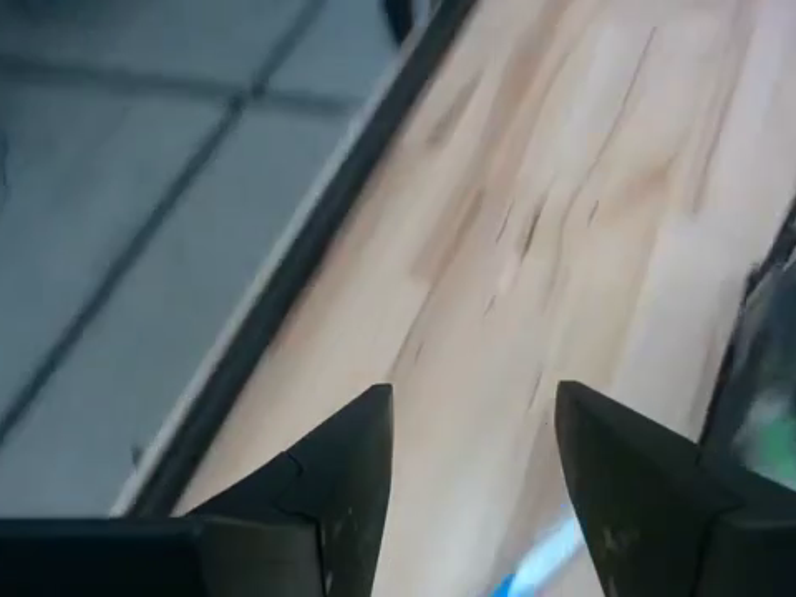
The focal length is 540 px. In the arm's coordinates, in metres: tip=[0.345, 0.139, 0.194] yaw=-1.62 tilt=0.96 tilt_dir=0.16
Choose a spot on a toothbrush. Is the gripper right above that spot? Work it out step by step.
Toothbrush: pixel (554, 549)
Where the gripper would land: (567, 552)
Error right in the image ≈ -0.006 m
Error up in the image ≈ 0.002 m
Image right, in the arm's axes = (cos(yaw), sin(yaw)) = (cos(-1.62), sin(-1.62)) = (-0.049, -0.999)
Image up, in the arm's axes = (-sin(yaw), cos(yaw)) = (0.999, -0.049)
Move = error right · image right + error up · image up = -0.006 · (-0.049, -0.999) + 0.002 · (0.999, -0.049) = (0.002, 0.006) m
Goal = tip + move = (0.345, 0.139) + (0.002, 0.006) = (0.347, 0.145) m
Length of the move = √(0.002² + 0.006²) = 0.006 m
Lined up (within 0.02 m)? 0.006 < 0.02, so yes
